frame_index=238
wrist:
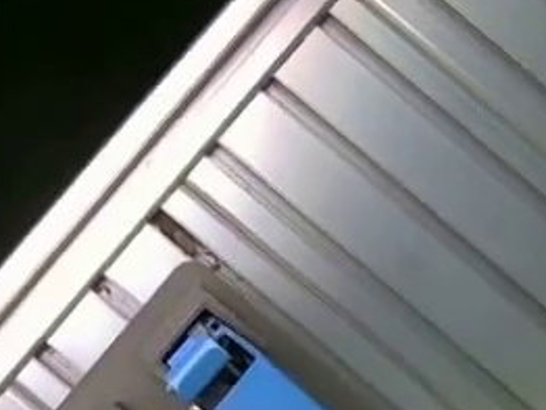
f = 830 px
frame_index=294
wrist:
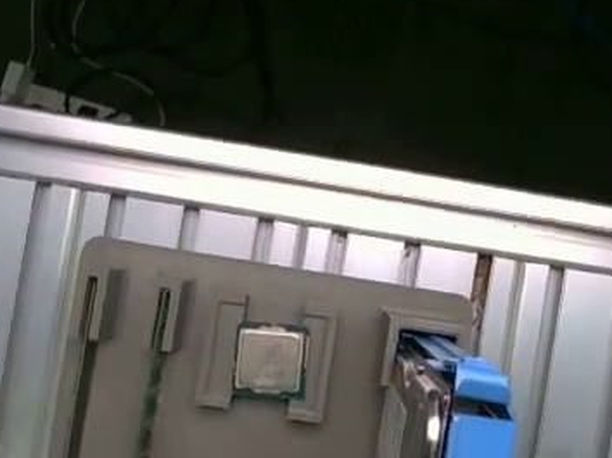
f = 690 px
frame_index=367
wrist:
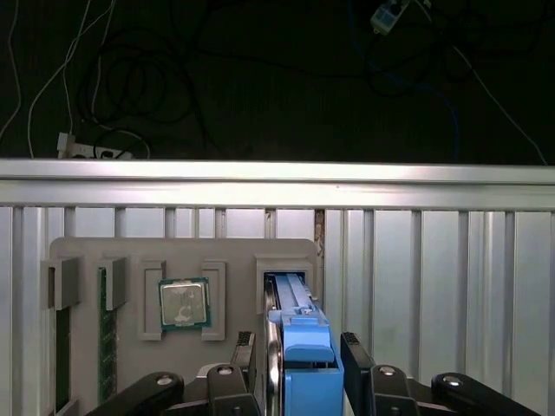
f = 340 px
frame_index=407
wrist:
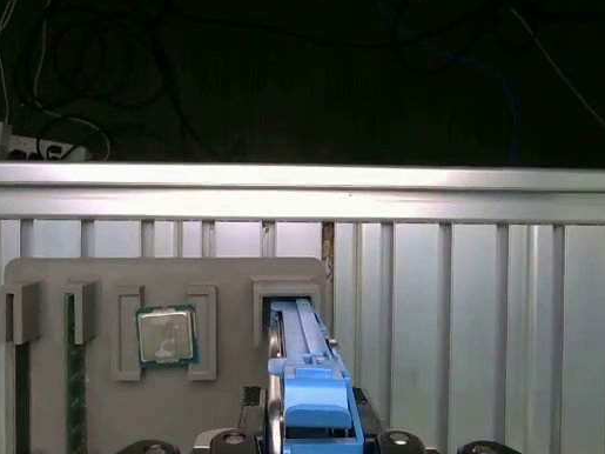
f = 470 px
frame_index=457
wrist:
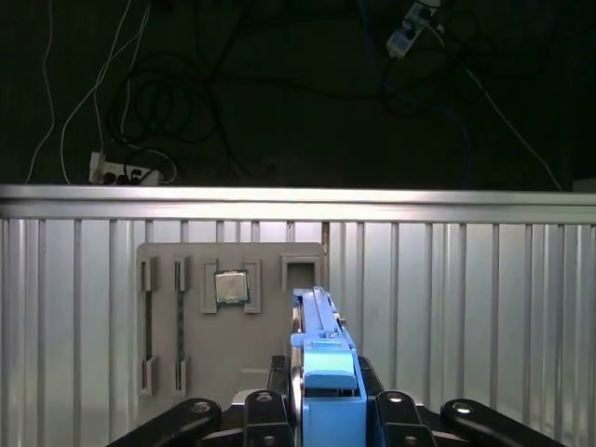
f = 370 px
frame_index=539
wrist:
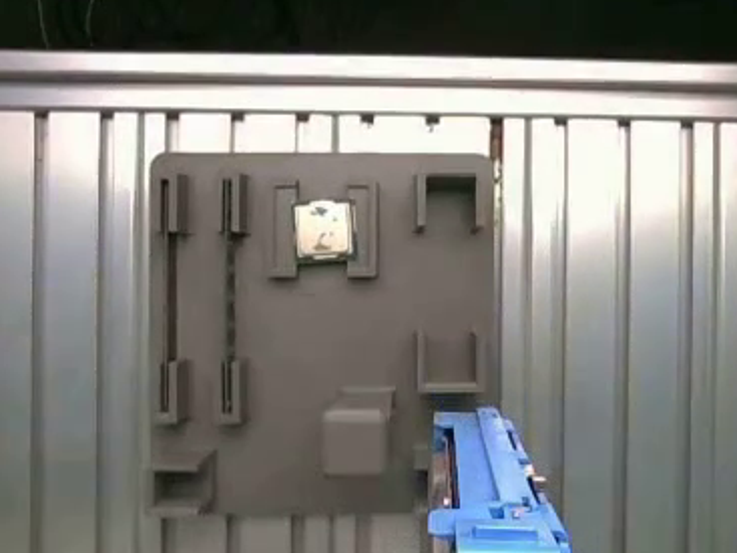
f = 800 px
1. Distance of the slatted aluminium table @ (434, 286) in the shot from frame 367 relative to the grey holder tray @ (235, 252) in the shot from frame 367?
16.6cm.
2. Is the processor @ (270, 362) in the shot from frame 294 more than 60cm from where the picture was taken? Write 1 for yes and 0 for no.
0
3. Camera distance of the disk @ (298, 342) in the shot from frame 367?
11.9cm.
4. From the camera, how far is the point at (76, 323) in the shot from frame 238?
36.4cm.
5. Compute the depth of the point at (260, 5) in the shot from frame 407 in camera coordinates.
113.0cm.
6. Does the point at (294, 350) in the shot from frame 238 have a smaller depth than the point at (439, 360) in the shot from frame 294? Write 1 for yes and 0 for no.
0
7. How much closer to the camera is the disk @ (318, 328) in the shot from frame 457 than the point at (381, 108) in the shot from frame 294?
104.0cm.
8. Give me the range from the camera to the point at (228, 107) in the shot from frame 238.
38.1cm.
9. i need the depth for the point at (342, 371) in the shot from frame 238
37.7cm.
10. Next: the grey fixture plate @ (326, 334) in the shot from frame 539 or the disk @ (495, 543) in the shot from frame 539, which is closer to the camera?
The disk.
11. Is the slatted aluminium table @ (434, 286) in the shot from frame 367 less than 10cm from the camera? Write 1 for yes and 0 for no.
0
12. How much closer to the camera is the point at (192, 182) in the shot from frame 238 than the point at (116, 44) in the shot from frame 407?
72.9cm.
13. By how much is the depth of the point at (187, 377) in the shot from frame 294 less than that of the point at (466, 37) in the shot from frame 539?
96.2cm.
